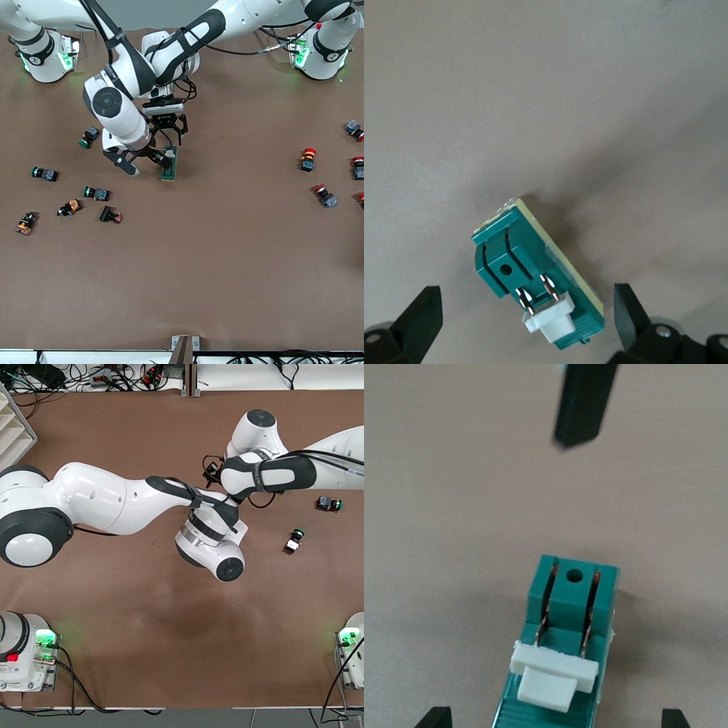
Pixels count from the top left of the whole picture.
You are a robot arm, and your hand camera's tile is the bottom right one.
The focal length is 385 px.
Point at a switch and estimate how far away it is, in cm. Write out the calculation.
Location: (557, 644)
Edges: (508, 667), (601, 686)
Size in the image = √((601 - 508)² + (686 - 667)²) = 95 px
True size ≈ 4.3 cm
Distance = focal length × true size / size in the image = 385 × 4.3 / 95 = 17.4 cm
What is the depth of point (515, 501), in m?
0.29
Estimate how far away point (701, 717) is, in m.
0.20
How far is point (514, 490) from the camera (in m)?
0.30
